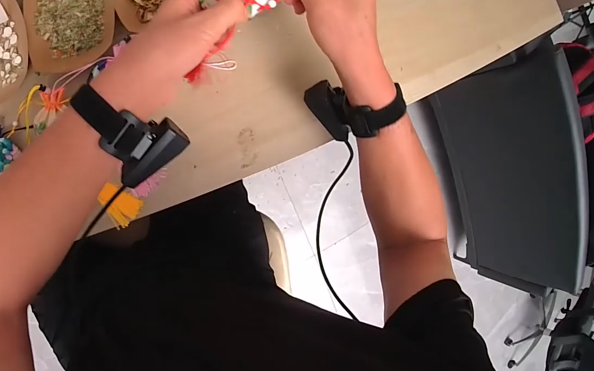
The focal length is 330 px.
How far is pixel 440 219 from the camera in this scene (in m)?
0.366

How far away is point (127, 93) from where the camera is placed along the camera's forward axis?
0.692ft

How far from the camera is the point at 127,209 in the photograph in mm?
357

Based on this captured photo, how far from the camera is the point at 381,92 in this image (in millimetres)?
297

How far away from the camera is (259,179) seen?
3.749 ft

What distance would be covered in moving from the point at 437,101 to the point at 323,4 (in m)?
1.051

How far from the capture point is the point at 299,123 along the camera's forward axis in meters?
0.421

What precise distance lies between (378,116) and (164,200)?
26.0cm

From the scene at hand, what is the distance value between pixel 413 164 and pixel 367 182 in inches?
2.45

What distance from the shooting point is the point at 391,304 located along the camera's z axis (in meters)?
0.360

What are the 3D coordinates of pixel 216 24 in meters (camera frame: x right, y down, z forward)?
(-0.059, -0.127, 0.234)

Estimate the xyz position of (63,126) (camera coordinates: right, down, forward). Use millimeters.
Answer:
(-167, -40, 195)

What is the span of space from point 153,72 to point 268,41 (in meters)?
0.224

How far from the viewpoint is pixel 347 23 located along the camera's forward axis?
255mm

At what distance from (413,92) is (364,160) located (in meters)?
0.195

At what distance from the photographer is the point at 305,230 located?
1205 millimetres

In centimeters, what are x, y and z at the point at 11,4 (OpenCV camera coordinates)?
(-36.1, -23.3, 26.3)
